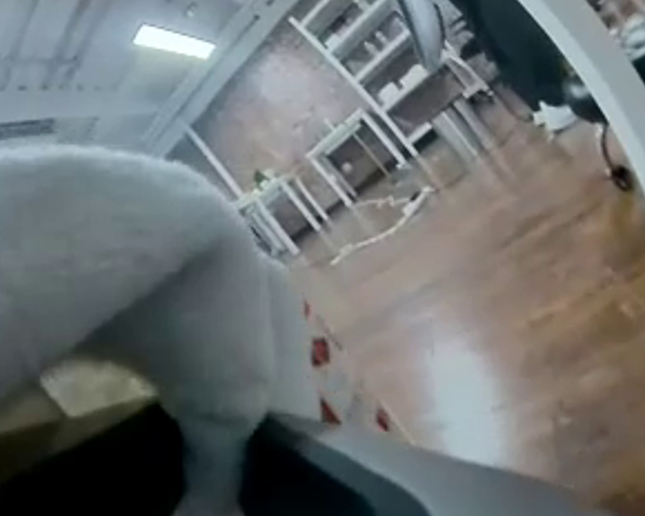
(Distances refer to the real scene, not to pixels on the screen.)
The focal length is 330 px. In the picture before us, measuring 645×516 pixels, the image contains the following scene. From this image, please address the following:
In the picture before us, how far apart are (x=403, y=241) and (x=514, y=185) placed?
1.545 feet

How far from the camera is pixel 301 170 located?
4.503 m

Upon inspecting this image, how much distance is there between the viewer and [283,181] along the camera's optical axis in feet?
12.516

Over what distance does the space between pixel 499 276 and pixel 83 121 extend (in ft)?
15.342

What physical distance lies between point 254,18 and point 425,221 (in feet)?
13.210

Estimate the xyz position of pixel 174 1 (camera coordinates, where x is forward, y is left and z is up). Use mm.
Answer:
(2859, 1457, 2868)

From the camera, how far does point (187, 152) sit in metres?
4.793

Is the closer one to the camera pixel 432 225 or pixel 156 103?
pixel 432 225

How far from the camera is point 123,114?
350.0 cm

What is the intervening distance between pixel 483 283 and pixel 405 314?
0.209 m

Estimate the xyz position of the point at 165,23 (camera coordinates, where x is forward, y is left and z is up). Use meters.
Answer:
(3.063, 1.657, 2.751)

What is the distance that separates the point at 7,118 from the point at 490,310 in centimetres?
363.4

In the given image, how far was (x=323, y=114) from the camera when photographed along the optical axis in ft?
13.731

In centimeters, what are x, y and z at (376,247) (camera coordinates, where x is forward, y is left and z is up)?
(157.0, -24.7, 4.4)

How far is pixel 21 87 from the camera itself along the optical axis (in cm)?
213.6

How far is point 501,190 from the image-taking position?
111.1cm

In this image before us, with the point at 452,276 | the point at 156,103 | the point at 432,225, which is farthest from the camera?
the point at 156,103

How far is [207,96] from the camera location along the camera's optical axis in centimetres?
438.5

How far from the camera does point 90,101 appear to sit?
116.25 inches

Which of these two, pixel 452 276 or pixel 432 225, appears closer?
pixel 452 276

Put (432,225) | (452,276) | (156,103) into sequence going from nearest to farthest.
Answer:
(452,276) → (432,225) → (156,103)

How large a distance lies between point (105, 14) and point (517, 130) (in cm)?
349.4
